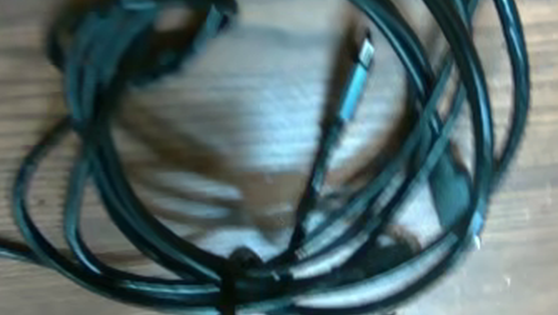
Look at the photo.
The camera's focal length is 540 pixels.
What's the z-distance of the point at [70, 72] from the camera?
Answer: About 15.8cm
What's the z-distance of the point at [37, 255] from the camera?
Answer: About 20.7cm
What's the z-distance of the point at [537, 235] from the camera?
Answer: About 21.3cm
What's the z-distance of the point at [370, 269] from the camera?
Answer: About 20.8cm
